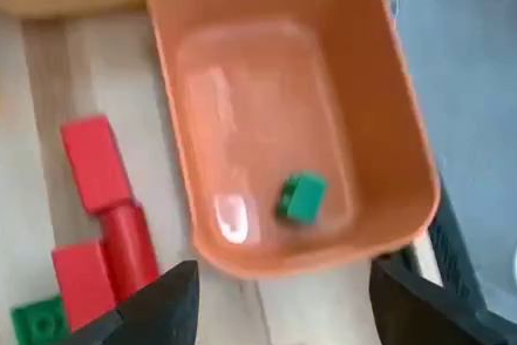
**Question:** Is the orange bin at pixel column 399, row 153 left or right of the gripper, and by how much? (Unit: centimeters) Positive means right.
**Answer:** 8.6

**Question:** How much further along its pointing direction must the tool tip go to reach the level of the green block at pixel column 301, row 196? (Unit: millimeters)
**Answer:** 147

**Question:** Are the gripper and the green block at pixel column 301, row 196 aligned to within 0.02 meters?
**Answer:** No

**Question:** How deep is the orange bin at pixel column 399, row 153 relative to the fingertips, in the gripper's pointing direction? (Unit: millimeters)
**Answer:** 145

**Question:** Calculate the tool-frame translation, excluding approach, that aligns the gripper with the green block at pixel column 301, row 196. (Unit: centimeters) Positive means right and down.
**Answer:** 2.6, 2.4

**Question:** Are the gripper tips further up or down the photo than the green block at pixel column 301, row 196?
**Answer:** Down

